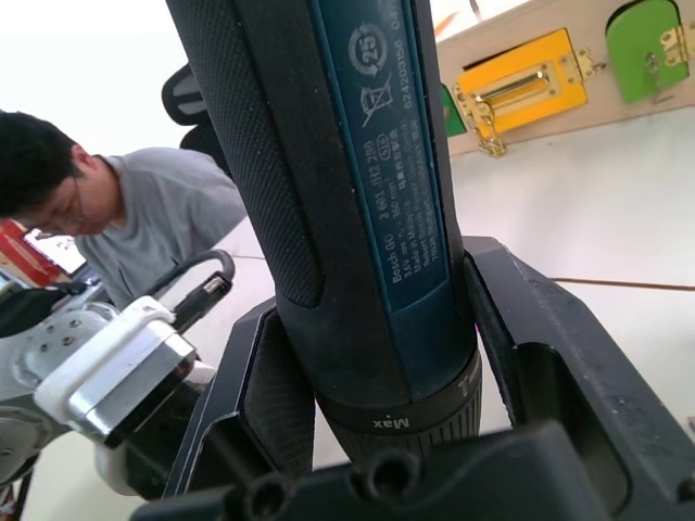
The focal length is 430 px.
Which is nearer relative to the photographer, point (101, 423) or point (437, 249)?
point (437, 249)

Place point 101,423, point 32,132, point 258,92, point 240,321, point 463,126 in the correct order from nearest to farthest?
point 258,92
point 240,321
point 101,423
point 463,126
point 32,132

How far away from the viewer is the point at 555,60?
33.4 centimetres

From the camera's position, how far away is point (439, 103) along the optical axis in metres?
0.06

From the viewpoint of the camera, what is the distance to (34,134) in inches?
30.10

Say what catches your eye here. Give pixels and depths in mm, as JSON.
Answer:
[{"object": "grey shirt", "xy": [140, 224], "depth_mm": 912}]

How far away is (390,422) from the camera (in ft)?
0.25

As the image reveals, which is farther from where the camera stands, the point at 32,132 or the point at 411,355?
the point at 32,132

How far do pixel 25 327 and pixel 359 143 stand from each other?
0.23 m

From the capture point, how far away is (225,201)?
935mm

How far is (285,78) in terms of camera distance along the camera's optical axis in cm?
5.2

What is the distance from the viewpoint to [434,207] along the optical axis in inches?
2.51

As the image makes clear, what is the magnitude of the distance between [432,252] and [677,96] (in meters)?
0.37

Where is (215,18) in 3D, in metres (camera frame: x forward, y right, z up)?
(0.052, -0.017, 0.030)

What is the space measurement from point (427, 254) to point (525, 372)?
0.84 inches

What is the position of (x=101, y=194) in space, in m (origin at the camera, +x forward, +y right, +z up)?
(0.856, -0.500, 0.128)

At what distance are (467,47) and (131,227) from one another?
79.9 centimetres

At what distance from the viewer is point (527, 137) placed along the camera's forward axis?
1.319 feet
